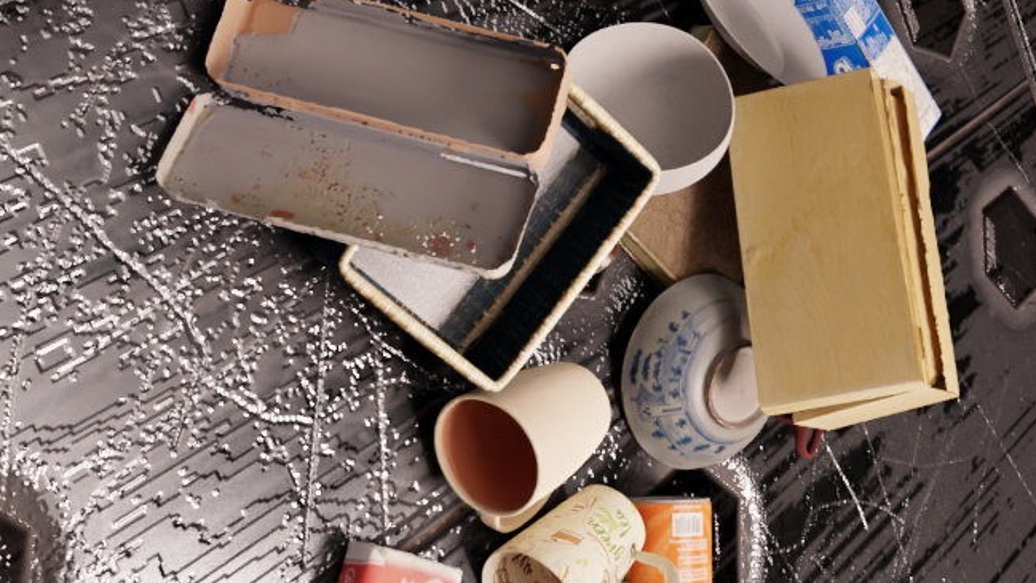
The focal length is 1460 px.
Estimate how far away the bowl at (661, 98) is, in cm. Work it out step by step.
Edges: (596, 30), (705, 177)
Physical span ≈ 13.5 cm
Span in pixels = √((705 - 596)² + (177 - 30)²) = 183 px
Depth = focal length · physical span / span in pixels = 1460 · 13.5 / 183 = 107.7 cm
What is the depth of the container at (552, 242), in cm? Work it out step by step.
Edges: (607, 112), (405, 334)
Physical span ≈ 19.4 cm
Span in pixels = √((607 - 405)² + (334 - 112)²) = 300 px
Depth = focal length · physical span / span in pixels = 1460 · 19.4 / 300 = 94.4 cm
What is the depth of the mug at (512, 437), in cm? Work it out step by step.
Edges: (458, 497), (588, 368)
Physical span ≈ 12.3 cm
Span in pixels = √((588 - 458)² + (497 - 368)²) = 183 px
Depth = focal length · physical span / span in pixels = 1460 · 12.3 / 183 = 98.1 cm
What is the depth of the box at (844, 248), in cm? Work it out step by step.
Edges: (814, 80), (862, 422)
Physical span ≈ 25.9 cm
Span in pixels = √((862 - 814)² + (422 - 80)²) = 345 px
Depth = focal length · physical span / span in pixels = 1460 · 25.9 / 345 = 109.6 cm
